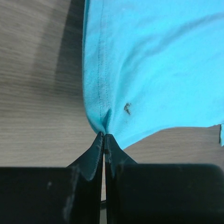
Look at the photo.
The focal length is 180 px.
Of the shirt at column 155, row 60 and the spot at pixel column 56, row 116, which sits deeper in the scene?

the shirt at column 155, row 60

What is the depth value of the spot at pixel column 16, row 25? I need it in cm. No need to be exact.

14 cm

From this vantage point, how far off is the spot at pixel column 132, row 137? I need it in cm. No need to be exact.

26 cm

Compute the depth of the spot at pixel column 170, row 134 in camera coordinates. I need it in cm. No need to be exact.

32 cm

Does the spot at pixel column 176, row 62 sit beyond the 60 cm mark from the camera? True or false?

false

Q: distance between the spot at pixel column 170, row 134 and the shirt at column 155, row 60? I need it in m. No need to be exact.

0.14 m

